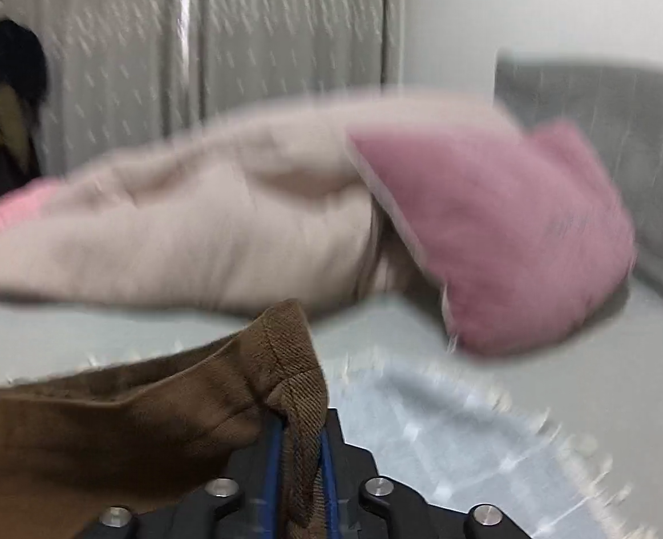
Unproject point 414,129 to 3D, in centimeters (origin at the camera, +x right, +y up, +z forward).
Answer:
(11.7, 19.8, 45.6)

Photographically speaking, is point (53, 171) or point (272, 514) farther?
point (53, 171)

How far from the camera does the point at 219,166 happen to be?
0.482 meters

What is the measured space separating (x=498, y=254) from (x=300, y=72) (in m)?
1.577

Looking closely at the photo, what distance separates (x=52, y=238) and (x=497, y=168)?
689mm

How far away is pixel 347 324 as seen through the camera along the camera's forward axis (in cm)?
44.7

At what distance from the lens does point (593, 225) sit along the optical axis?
17.09 inches

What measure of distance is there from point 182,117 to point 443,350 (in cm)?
164.3

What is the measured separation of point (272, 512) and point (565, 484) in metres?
0.299

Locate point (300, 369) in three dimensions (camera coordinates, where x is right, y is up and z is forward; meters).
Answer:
(-0.010, -0.031, 0.107)

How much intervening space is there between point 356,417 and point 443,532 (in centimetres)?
25.1

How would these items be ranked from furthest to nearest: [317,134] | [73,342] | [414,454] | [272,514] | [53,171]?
[53,171] → [317,134] → [73,342] → [414,454] → [272,514]

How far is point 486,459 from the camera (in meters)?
0.249

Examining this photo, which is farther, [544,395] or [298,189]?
[298,189]

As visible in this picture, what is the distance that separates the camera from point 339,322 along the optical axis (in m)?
0.449

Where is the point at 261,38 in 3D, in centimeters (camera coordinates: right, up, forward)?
(-31.3, 115.8, 143.9)

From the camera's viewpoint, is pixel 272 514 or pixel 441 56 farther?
pixel 441 56

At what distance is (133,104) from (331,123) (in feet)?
4.767

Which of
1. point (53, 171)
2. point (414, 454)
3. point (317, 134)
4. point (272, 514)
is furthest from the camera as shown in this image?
point (53, 171)

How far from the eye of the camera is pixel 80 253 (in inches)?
17.44

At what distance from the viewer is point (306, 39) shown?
150.0 cm

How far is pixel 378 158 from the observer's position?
452 millimetres

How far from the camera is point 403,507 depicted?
0.063 metres
